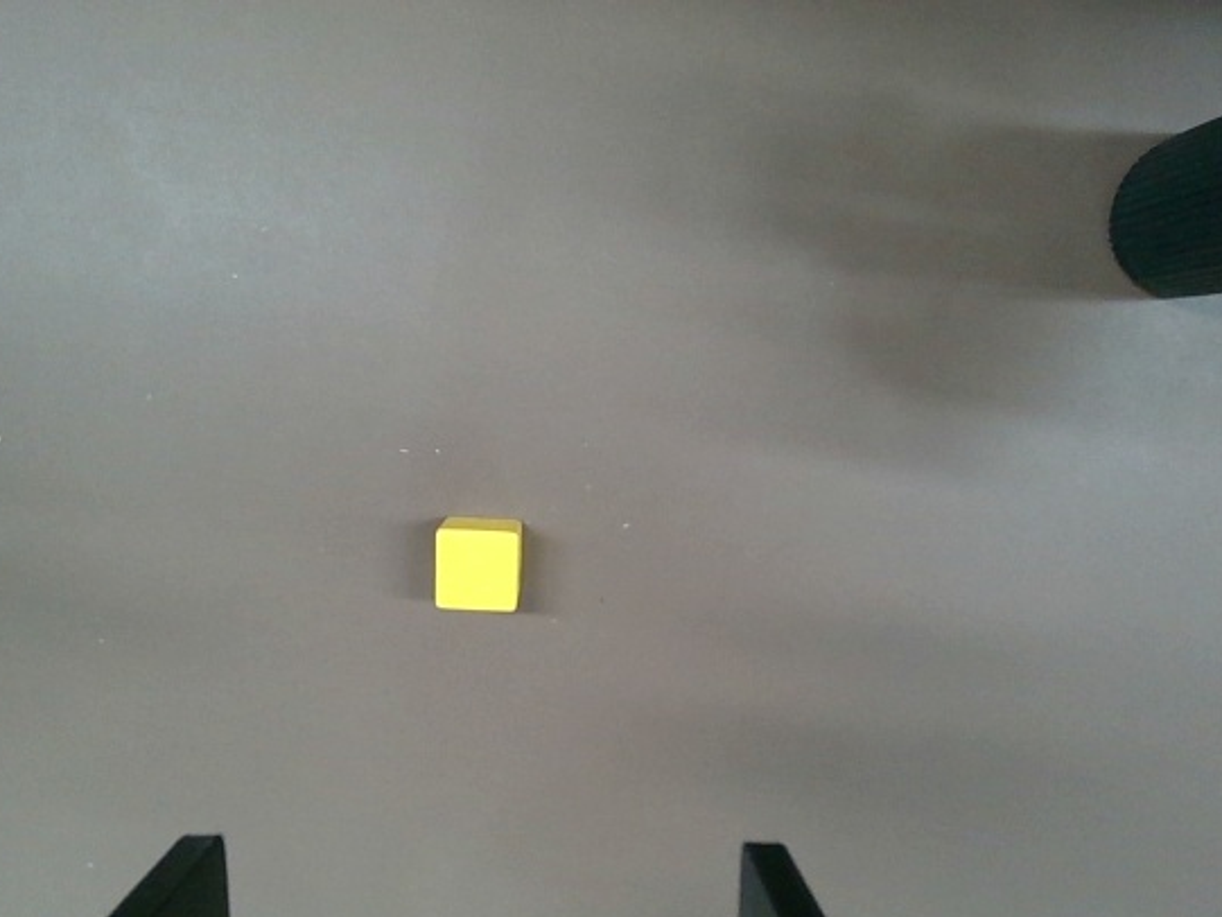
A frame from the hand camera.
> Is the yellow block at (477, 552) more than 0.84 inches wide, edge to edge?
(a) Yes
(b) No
(a)
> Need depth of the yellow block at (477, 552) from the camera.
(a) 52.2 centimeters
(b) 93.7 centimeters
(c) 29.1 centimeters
(a)
